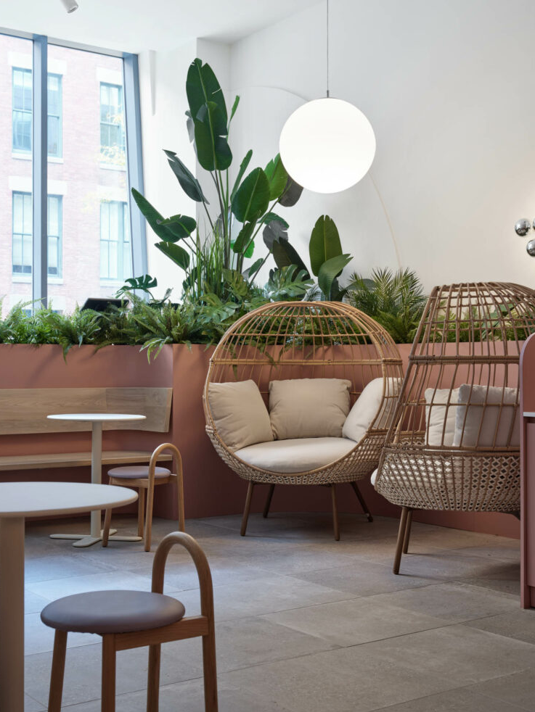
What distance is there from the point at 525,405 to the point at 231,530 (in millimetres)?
2166

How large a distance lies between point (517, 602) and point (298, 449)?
61.7 inches

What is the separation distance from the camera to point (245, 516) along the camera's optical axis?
14.9 ft

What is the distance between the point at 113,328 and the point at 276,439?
1.32 metres

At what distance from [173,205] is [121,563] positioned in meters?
4.73

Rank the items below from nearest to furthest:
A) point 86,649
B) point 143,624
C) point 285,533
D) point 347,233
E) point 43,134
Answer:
1. point 143,624
2. point 86,649
3. point 285,533
4. point 347,233
5. point 43,134

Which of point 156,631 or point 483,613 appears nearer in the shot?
point 156,631

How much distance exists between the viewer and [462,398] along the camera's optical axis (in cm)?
365

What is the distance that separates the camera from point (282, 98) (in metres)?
7.24

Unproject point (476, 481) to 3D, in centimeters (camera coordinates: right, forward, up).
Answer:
(90, 350, -54)

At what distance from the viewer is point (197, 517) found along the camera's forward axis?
5.18 metres

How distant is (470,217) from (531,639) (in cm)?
336

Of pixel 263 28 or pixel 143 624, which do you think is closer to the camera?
pixel 143 624

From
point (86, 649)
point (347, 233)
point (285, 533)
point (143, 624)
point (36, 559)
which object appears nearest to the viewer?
point (143, 624)

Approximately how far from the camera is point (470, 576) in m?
3.69

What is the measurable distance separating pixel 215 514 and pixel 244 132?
13.0ft

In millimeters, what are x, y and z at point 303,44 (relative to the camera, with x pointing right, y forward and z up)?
(312, 7051, 2680)

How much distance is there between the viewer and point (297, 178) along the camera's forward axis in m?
5.56

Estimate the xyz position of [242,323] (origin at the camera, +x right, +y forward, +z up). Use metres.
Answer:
(-0.16, 5.40, 0.21)

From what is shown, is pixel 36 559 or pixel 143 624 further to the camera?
pixel 36 559

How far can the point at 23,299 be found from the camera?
7.76 meters

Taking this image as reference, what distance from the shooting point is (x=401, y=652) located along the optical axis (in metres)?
2.64

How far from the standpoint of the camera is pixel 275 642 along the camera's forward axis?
2742 mm
